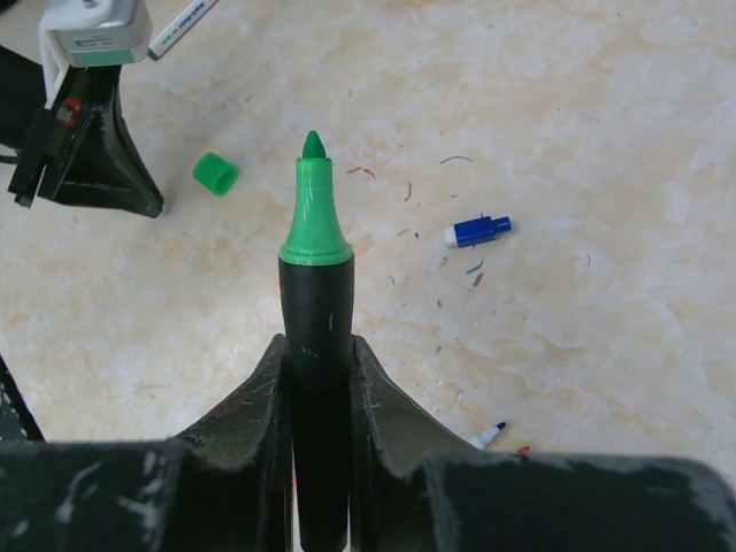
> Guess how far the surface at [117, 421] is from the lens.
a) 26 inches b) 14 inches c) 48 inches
b
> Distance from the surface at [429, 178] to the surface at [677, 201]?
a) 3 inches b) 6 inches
b
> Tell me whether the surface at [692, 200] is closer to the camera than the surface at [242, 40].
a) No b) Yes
b
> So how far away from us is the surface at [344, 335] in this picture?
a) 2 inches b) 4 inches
b
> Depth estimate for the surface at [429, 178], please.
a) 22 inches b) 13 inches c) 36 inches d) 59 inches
b
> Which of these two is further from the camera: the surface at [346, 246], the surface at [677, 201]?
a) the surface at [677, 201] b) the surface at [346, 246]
a
